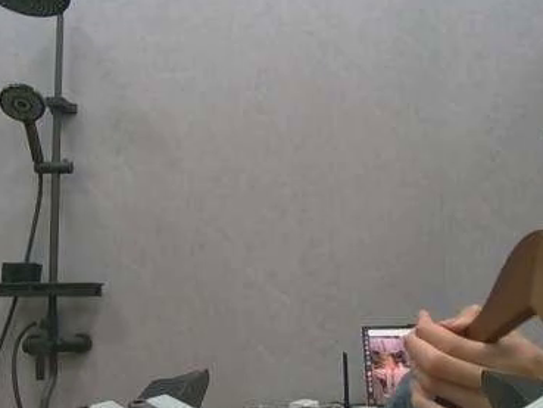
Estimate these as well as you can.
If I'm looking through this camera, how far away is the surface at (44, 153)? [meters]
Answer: Maybe 1.819 m.
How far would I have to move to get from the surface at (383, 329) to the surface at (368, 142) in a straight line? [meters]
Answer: Somewhere around 0.595 m.
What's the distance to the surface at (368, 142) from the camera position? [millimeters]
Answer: About 1813 mm.
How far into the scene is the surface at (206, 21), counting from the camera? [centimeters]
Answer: That's 187.6 cm.
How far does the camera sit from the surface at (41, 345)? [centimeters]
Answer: About 165.6 cm from the camera.
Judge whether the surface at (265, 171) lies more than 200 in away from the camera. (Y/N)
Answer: N
